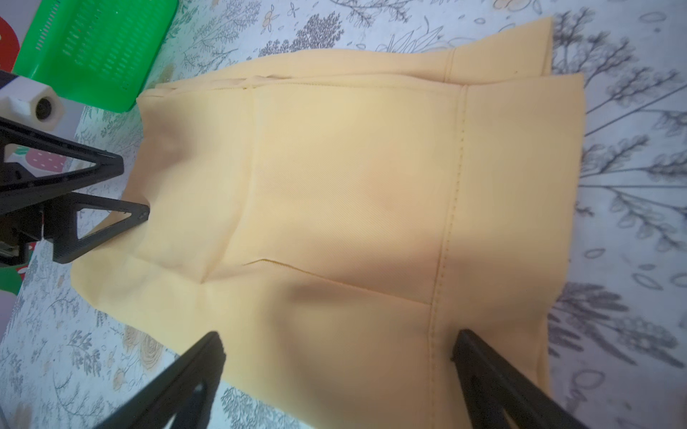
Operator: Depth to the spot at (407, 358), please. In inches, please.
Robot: 4.3
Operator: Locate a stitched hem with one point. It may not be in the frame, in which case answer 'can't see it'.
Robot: (442, 260)
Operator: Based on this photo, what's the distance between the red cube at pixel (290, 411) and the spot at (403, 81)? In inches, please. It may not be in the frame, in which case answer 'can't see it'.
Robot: can't see it
